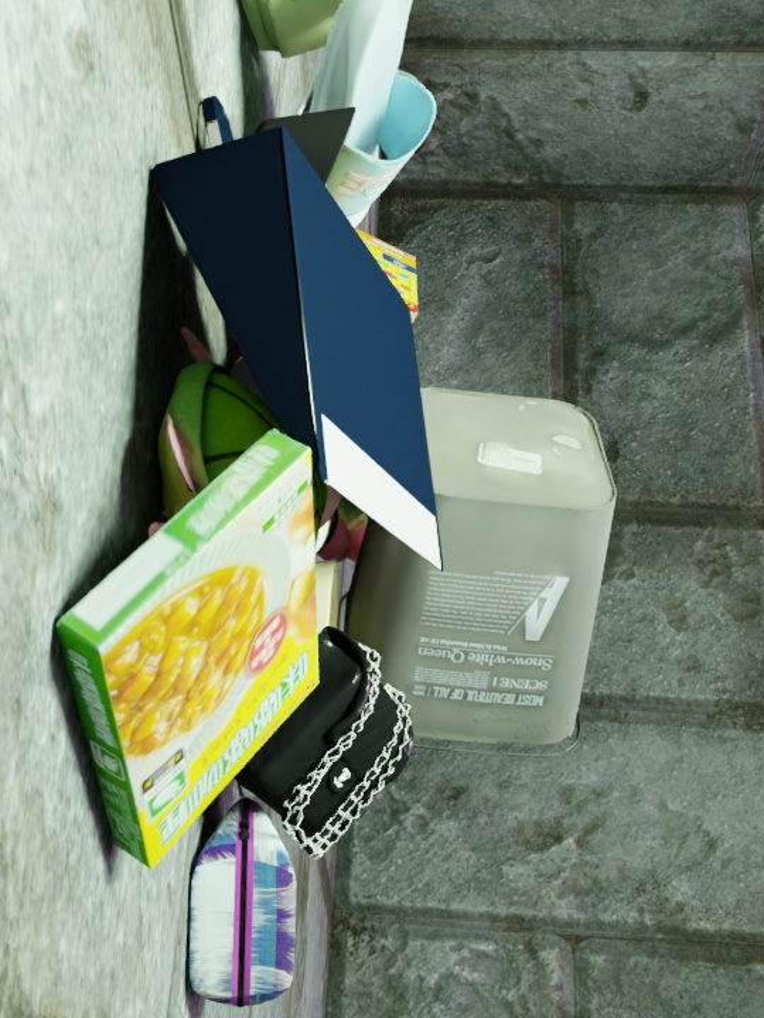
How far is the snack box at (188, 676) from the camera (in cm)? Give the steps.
Opposite edges: (278, 431), (149, 866)
Actual span: about 20.0 cm
Span in pixels = sqrt((278 - 149)^2 + (866 - 431)^2) = 454 px
Focal length: about 1300 px
Distance = focal length * actual span / span in pixels = 1300 * 20.0 / 454 = 57.3 cm
